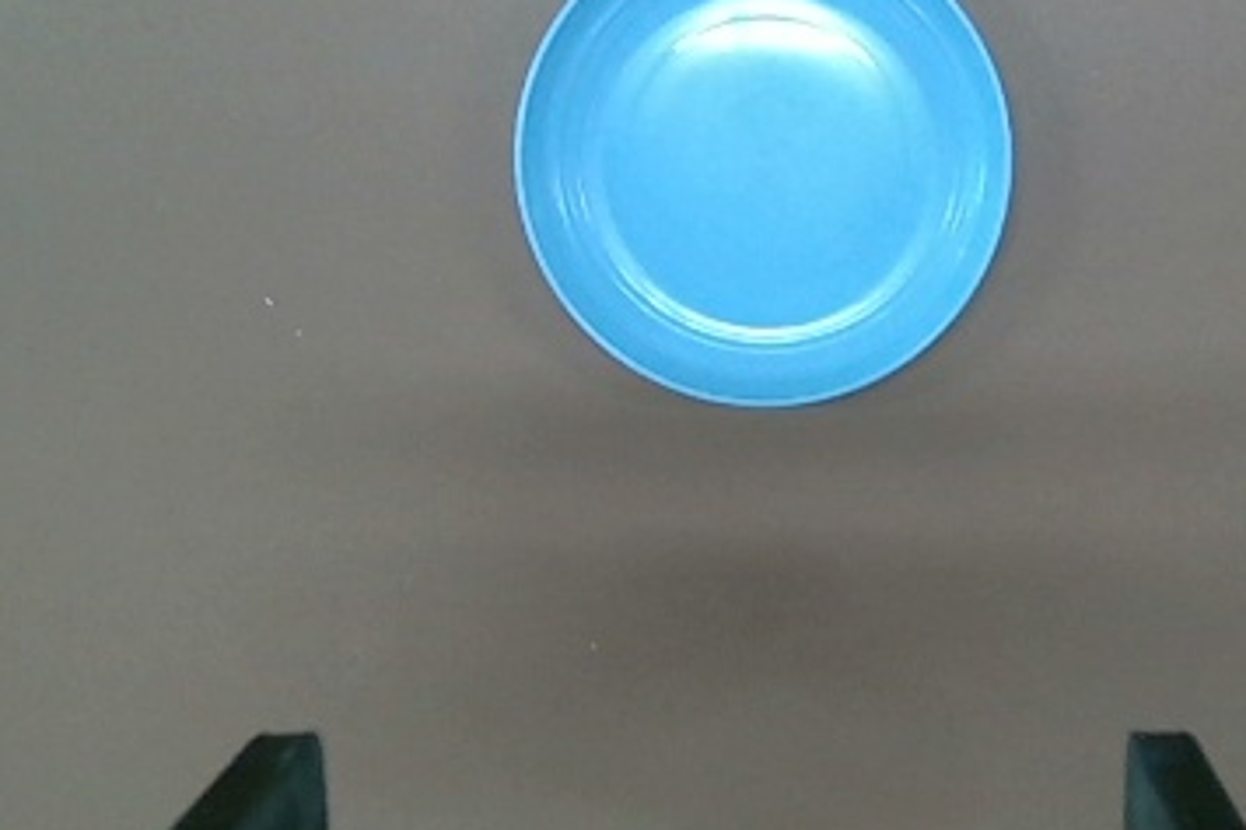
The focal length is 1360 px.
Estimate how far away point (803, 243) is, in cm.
55.9
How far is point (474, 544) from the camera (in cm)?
58.2
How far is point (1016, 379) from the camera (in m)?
0.57
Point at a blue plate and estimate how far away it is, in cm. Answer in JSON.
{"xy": [761, 113], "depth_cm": 55.4}
